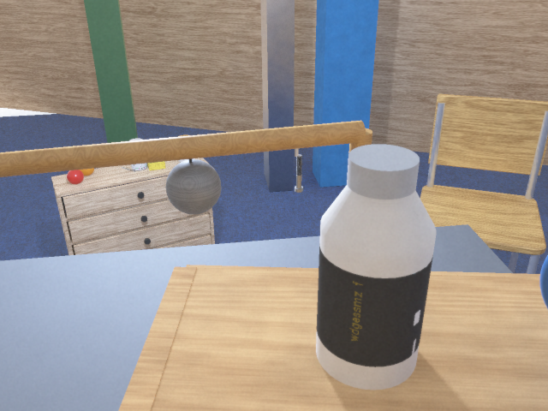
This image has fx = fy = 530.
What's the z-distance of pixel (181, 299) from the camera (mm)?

~321 mm

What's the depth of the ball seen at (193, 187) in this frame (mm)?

~519 mm

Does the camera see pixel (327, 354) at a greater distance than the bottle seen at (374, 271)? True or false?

True

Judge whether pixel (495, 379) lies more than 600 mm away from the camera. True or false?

False

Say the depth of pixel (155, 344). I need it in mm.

~286 mm

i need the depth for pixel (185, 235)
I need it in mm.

~2325 mm

